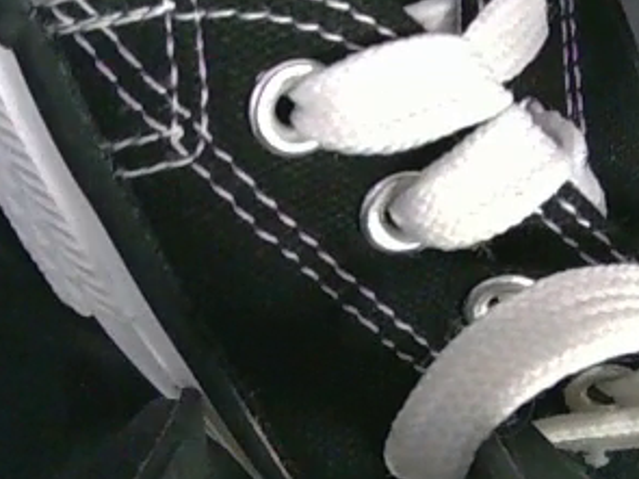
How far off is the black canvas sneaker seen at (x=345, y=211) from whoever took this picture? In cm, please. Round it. about 9 cm
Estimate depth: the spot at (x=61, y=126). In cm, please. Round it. about 8 cm
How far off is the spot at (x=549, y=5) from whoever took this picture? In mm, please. about 107 mm
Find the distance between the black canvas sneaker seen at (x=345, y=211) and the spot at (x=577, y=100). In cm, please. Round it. about 5 cm
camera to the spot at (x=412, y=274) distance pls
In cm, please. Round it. about 9 cm
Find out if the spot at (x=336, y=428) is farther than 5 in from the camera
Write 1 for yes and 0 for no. 0
